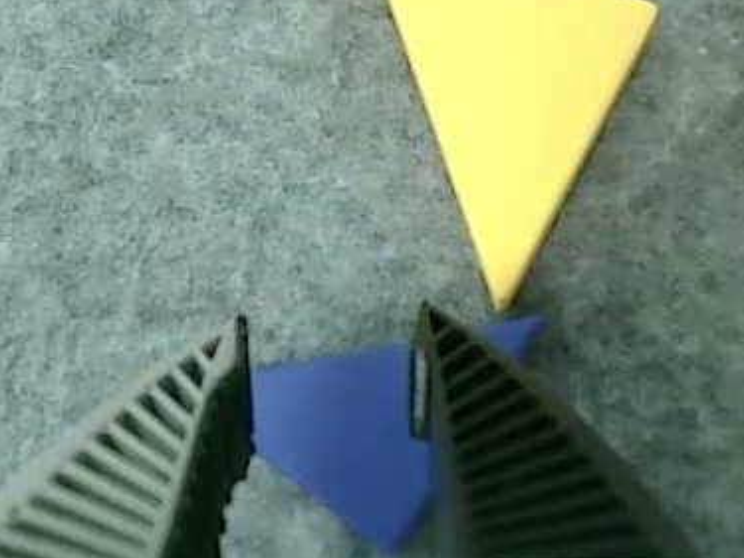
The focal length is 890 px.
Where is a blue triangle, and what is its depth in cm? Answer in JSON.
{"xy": [330, 416], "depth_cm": 14.2}
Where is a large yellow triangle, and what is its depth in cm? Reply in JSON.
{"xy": [524, 48], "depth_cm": 16.4}
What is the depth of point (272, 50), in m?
0.179
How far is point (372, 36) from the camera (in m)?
0.176
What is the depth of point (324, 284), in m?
0.162
